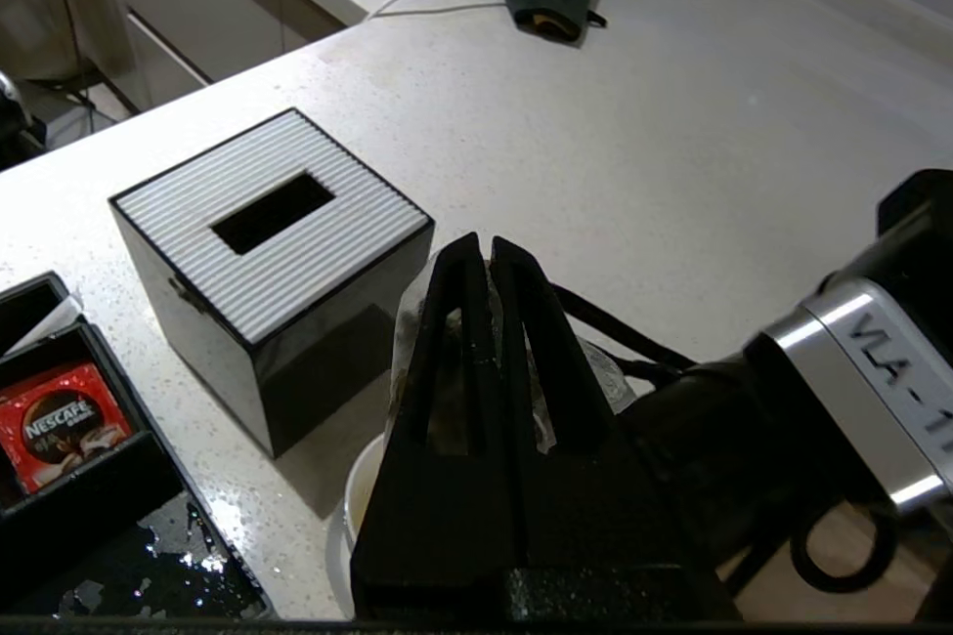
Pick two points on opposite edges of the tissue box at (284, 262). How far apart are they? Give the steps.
Real span ≈ 19.1 cm
Edges: (199, 156), (376, 376)
Apparent span = √((376 − 199)² + (376 − 156)²) = 282 px
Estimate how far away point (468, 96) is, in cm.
68.1
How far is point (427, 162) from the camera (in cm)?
61.7
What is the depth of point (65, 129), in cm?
160.4
